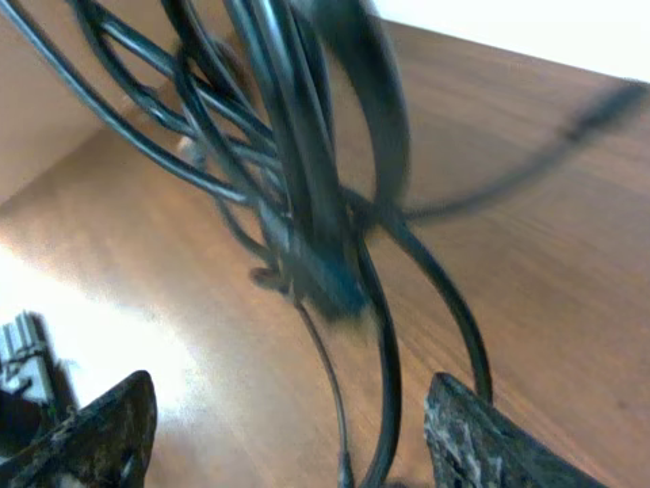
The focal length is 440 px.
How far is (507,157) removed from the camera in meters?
0.52

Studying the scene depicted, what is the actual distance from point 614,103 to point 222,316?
19.97 inches

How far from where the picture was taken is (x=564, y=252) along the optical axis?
433mm

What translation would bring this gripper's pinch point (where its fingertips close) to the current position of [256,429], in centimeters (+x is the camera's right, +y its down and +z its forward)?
(-5.8, 14.2, 32.1)

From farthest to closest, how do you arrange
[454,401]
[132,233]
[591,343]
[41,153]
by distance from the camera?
1. [41,153]
2. [132,233]
3. [591,343]
4. [454,401]

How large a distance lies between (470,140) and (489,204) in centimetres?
10.4

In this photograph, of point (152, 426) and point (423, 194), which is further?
point (423, 194)

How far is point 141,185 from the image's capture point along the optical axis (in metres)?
0.71

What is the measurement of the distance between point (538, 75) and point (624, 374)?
391mm

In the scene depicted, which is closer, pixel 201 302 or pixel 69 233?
pixel 201 302

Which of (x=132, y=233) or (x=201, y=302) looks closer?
(x=201, y=302)

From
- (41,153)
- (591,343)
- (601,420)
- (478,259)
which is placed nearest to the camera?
(601,420)

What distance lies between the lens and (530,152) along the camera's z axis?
515 millimetres

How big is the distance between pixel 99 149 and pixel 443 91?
2.100ft

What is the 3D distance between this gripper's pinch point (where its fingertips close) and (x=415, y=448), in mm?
317

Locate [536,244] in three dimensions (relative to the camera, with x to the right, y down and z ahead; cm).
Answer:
(20.6, 0.1, 44.6)

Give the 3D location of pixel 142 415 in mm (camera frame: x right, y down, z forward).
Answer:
(-35, 33, 82)

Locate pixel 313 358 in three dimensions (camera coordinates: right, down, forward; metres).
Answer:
(-0.012, 0.115, 0.443)

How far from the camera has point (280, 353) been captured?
0.46 metres

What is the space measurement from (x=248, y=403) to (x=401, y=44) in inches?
23.48

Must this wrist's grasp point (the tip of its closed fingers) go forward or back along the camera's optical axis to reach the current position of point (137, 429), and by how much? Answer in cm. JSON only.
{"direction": "back", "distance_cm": 1.9}

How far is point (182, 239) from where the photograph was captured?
1.979ft

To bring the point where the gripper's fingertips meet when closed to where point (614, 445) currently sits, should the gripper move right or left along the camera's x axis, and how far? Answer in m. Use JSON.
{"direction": "right", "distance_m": 0.218}

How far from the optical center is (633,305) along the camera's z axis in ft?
1.27

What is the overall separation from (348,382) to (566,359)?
0.607ft

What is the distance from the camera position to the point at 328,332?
1.491ft

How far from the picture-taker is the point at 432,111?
1.977 ft
